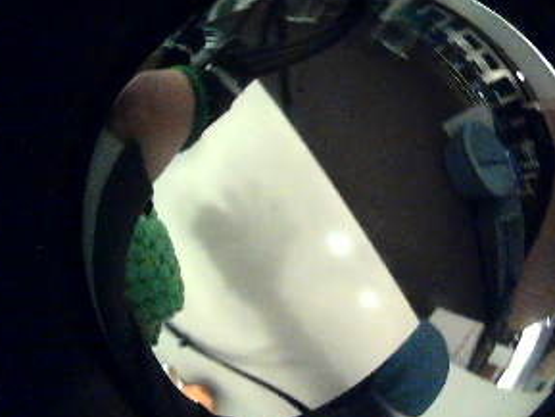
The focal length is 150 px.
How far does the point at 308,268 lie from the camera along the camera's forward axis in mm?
104

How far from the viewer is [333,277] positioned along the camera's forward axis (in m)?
0.104

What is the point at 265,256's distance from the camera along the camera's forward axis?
4.25 inches

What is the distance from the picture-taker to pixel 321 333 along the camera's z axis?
0.094 metres

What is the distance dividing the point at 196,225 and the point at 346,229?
122mm

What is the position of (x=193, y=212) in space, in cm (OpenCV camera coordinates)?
(-7.0, 0.2, 11.5)

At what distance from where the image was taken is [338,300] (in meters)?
0.100

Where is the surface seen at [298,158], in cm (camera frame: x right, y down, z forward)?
(1.6, -4.2, 11.8)

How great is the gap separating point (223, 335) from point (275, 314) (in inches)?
2.06

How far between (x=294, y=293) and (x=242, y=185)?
0.306 feet

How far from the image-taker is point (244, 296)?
0.102 m

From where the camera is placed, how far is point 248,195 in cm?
11.5

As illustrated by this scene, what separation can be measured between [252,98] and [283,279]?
175 millimetres

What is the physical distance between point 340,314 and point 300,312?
0.037 metres

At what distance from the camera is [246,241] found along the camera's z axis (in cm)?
11.0

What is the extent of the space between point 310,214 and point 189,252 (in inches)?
4.07

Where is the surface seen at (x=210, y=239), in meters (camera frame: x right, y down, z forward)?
(-0.054, 0.023, 0.111)

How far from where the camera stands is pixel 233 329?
9.6 cm
